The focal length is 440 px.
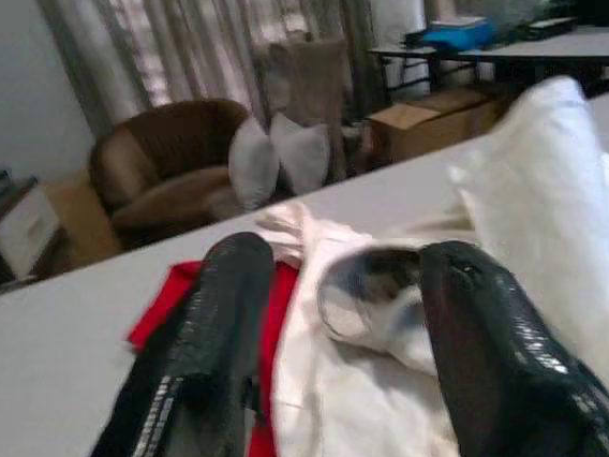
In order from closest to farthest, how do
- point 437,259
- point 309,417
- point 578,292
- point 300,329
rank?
1. point 437,259
2. point 578,292
3. point 309,417
4. point 300,329

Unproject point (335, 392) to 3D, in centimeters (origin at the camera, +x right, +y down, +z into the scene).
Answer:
(1.6, 8.6, 23.0)

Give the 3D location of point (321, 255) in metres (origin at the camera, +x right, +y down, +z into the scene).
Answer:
(0.014, 0.022, 0.348)

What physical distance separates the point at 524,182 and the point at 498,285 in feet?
0.538

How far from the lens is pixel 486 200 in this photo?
239mm

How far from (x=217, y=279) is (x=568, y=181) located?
182 millimetres

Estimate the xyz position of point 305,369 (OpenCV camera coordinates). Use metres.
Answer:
(0.001, 0.084, 0.260)

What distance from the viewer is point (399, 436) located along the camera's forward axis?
198 mm

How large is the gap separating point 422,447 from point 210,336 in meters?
0.164

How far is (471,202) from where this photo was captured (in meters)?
0.249

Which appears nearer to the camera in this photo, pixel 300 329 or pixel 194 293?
pixel 194 293

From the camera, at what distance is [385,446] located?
197mm

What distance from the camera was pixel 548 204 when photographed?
199 millimetres

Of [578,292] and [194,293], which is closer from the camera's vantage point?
[194,293]

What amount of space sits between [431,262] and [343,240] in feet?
0.893

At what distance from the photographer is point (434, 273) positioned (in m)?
0.092

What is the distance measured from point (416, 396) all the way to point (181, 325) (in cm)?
17.5

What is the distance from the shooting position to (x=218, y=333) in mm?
65

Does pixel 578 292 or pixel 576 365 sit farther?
pixel 578 292

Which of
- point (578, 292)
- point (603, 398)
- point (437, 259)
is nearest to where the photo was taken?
point (603, 398)

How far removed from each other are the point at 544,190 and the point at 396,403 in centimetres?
12.3

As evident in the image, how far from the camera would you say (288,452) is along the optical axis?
0.220m

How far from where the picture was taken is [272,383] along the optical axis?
0.874 ft
